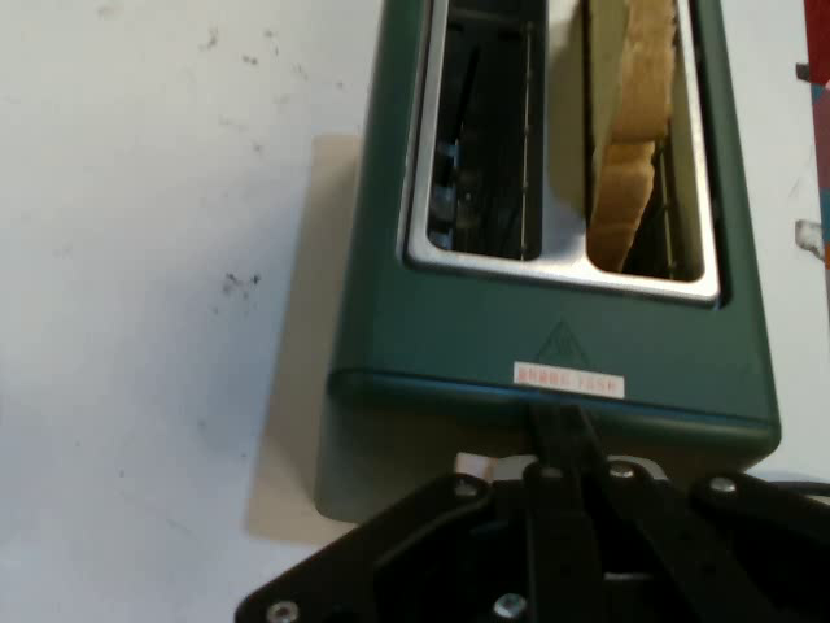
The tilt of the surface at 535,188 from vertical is 7 deg.
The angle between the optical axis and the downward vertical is 29 deg.
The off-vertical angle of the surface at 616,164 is 29 deg.
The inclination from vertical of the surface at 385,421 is 2 deg.
